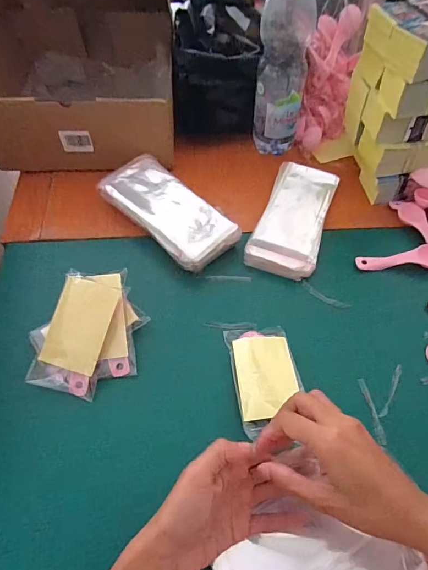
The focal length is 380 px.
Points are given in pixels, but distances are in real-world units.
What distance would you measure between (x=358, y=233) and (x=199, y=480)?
39.4 cm

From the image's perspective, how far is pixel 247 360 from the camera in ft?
1.28

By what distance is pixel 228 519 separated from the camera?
0.28 meters

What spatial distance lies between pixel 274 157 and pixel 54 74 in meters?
0.39

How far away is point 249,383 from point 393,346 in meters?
0.18

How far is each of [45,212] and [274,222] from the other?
1.029 ft

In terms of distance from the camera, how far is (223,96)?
1.928 ft

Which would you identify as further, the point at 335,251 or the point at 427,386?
the point at 335,251

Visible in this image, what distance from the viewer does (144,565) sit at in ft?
0.80

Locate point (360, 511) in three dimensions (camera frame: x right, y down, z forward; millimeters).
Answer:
(98, 151, 234)

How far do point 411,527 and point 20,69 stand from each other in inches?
30.01

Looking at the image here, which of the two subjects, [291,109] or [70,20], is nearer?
[291,109]

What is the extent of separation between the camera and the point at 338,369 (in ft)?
1.31

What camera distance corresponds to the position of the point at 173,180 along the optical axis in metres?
0.52

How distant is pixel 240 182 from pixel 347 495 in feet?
1.49

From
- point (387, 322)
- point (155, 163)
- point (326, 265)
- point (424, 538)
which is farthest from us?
point (155, 163)

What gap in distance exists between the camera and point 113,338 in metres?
0.40

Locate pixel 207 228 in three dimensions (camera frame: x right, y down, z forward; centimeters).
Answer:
(-0.7, -6.7, 46.9)

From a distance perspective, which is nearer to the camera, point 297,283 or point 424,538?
point 424,538

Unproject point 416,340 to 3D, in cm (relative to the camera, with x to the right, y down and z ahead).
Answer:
(23.4, 6.5, 42.2)

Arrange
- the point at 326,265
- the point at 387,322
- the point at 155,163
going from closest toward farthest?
the point at 387,322
the point at 326,265
the point at 155,163

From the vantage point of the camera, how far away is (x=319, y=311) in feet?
1.47

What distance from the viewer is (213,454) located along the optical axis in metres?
0.27
